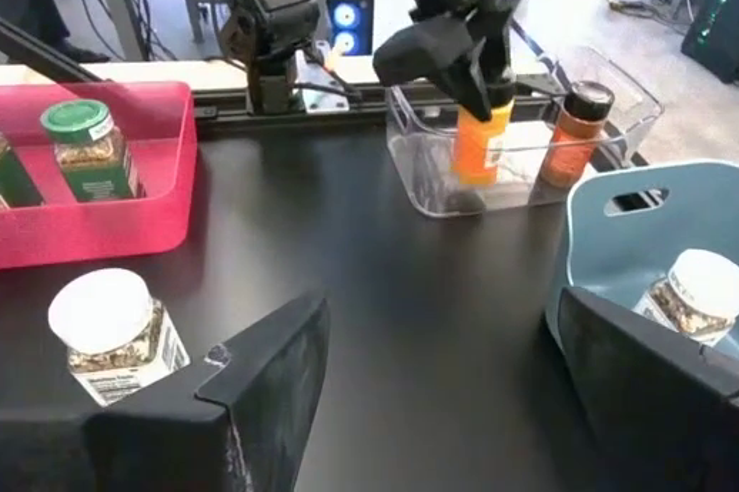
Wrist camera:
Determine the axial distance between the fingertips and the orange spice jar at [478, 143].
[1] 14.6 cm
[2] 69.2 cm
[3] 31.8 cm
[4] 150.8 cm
3
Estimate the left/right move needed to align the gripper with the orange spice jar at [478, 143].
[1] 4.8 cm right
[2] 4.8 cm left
1
